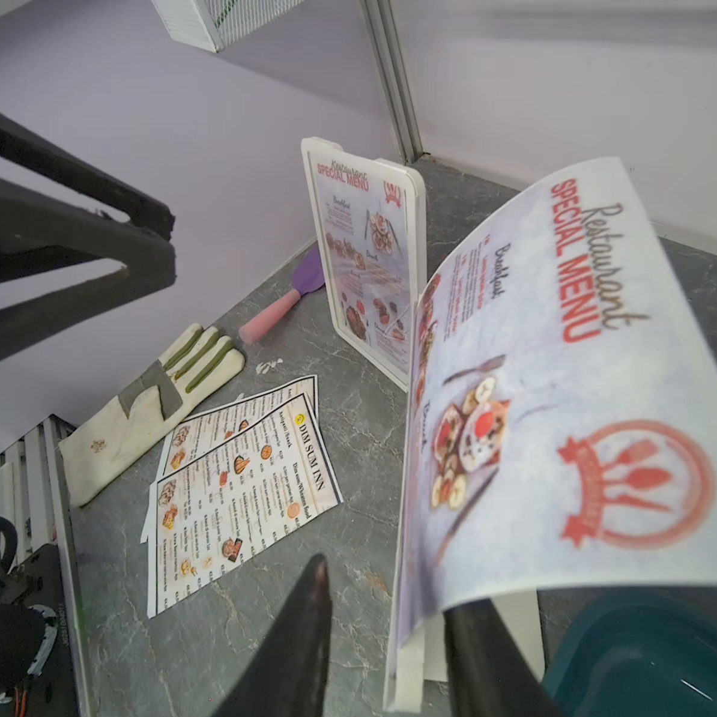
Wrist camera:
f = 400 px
Q1. Do we move right or left to line up with the teal tray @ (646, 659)?
A1. right

Q2. How far should I advance the hand so its fingertips are level with the teal tray? A rough figure will do. Write numbers in words.
A2. nine centimetres

Q3. What is the vertical displacement of the teal tray from the gripper axis in the end effector's frame? A rough figure will do. Write numbers in words.
A3. twenty centimetres down

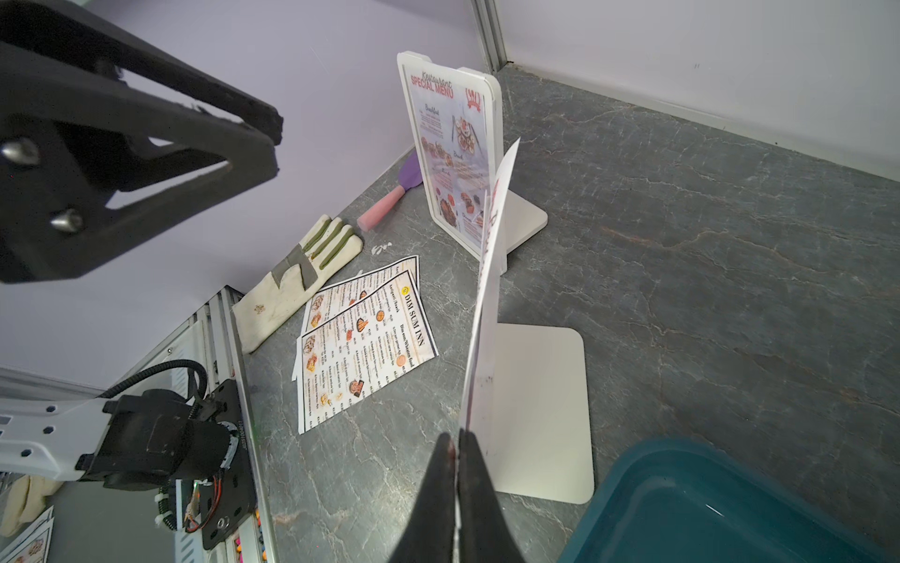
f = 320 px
Q4. Do we move right or left to line up with the teal tray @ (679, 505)?
A4. right

Q5. How far should I advance the hand so its fingertips are level with the teal tray? A rough figure will do. Write numbers in words.
A5. eight centimetres

Q6. What is the vertical displacement of the teal tray from the gripper axis in the end effector's frame? A rough figure will do. Write numbers in words.
A6. seventeen centimetres down

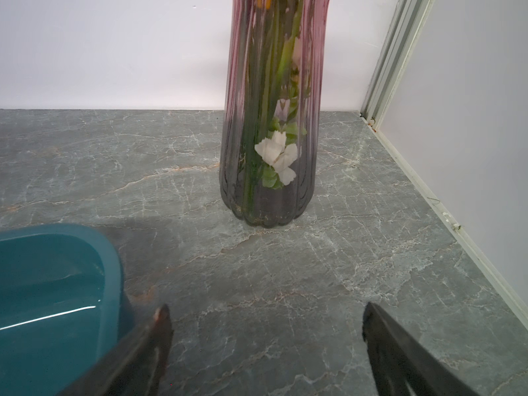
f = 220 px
Q7. Do we move right or left to line up with the teal tray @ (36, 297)?
A7. left

Q8. How far should I advance the hand so its fingertips are level with the teal tray? A rough figure will do. Write numbers in words.
A8. four centimetres

